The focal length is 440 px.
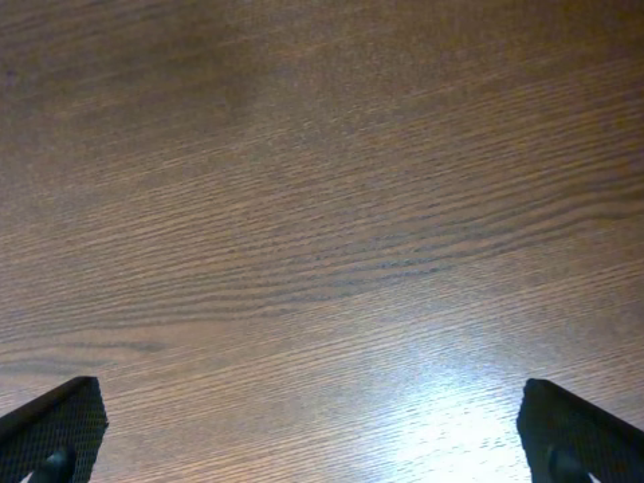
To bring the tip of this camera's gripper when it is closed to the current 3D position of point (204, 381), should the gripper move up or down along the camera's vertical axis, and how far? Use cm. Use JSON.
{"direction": "down", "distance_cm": 4.4}

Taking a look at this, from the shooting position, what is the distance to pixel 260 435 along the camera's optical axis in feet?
0.80

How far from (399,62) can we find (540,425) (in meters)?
0.20

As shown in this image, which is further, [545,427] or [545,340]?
[545,340]

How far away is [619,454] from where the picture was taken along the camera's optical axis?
6.7 cm

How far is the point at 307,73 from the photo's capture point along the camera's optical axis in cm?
23.4

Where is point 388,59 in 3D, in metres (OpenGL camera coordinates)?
(0.036, 0.098, -0.236)

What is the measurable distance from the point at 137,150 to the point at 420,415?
216 millimetres

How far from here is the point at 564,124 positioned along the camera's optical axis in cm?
24.3

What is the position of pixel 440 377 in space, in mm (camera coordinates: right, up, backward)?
(67, -77, -248)

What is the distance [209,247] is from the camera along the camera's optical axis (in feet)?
0.78

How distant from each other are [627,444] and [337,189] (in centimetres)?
18.6

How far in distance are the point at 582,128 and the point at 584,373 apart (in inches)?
5.46

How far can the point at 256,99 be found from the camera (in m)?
0.23

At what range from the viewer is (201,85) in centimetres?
23.2

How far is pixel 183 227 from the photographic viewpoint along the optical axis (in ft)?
0.77

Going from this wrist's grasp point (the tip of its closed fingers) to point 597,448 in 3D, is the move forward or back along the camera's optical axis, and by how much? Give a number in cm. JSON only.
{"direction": "back", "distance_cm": 2.4}

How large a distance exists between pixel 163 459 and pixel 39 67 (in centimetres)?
22.7

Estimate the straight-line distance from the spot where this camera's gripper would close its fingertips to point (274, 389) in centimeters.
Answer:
15.8

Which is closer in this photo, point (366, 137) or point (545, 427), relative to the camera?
point (545, 427)

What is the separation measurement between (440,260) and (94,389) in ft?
0.63

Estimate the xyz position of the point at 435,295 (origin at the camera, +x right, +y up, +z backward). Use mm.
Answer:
(63, -30, -245)

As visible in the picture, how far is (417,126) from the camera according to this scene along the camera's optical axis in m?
0.24

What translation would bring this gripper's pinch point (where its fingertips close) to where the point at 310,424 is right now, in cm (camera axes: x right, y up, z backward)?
(-0.3, -6.9, -15.1)

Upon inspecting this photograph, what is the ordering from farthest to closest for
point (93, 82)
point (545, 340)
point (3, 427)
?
point (545, 340) > point (93, 82) > point (3, 427)

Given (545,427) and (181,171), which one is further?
(181,171)

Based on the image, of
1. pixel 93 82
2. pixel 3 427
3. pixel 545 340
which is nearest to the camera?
pixel 3 427
